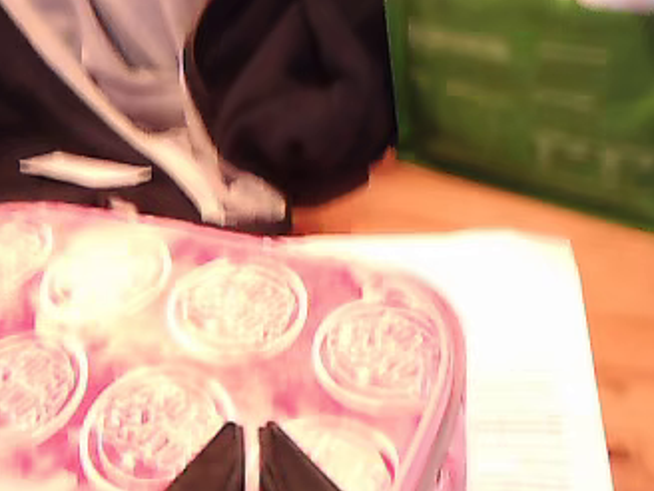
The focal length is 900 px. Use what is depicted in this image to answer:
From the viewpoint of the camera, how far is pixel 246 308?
1.143 ft

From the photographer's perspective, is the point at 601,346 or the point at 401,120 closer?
the point at 601,346

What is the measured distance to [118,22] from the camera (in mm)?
585

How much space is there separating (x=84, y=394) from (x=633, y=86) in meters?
0.312

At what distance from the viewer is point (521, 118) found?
0.517 metres

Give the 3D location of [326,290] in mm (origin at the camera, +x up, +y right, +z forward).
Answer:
(-18, 0, 353)

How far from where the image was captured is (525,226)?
528 mm

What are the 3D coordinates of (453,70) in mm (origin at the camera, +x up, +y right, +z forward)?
(99, 71, 524)

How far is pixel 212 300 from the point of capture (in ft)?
1.162

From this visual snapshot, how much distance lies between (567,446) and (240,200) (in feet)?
0.788

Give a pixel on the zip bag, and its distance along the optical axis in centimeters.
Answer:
[86, 394], 32.3 centimeters

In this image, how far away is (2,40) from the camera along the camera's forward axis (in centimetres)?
60.3

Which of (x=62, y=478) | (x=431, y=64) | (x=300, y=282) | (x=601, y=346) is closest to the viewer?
(x=62, y=478)

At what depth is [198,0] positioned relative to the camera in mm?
570

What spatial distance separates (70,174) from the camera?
587 mm

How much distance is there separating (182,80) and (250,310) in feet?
0.899

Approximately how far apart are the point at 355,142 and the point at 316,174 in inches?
1.20

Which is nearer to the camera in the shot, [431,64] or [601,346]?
[601,346]
